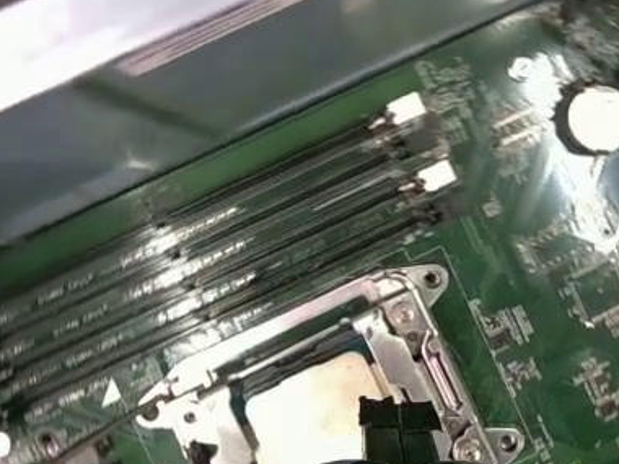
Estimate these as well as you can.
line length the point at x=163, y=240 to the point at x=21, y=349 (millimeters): 54
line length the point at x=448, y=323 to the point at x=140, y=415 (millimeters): 99
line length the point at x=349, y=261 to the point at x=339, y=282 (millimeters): 7
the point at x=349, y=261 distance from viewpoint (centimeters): 19.7
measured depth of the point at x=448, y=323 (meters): 0.199
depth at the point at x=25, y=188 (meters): 0.151
